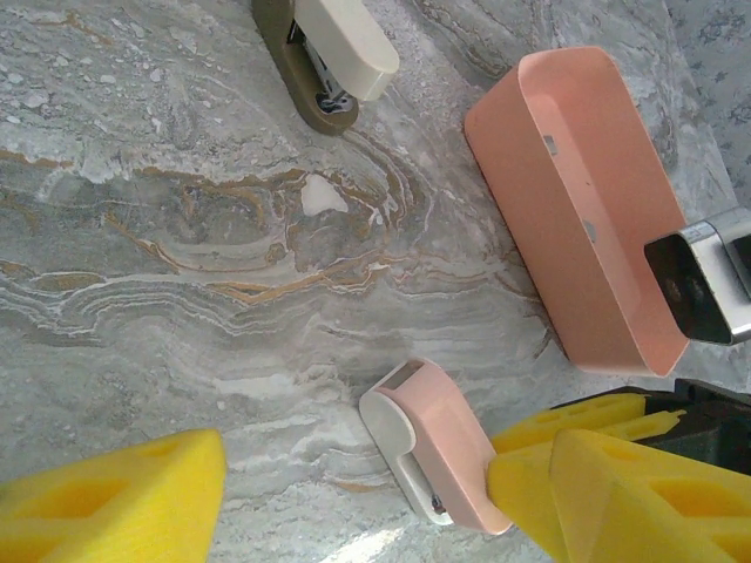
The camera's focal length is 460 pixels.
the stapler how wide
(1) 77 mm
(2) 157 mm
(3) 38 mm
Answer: 3
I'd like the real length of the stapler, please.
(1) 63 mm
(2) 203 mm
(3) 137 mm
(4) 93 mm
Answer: 1
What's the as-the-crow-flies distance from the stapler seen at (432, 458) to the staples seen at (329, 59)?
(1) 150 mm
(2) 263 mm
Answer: 1
